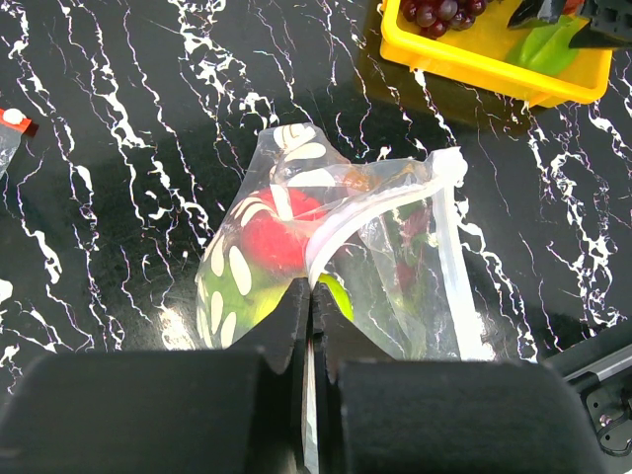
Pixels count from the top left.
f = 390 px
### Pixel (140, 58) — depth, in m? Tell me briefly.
Roughly 0.386 m.

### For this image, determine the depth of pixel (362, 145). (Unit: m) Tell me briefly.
It's 0.418 m away.

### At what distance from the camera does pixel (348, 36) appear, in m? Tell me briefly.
0.422 m, roughly.

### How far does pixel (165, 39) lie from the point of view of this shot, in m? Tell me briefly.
Around 0.390 m.

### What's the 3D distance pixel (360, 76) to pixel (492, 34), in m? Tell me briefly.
My estimate is 0.170 m.

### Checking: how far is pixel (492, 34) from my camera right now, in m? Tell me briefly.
0.446 m or so.

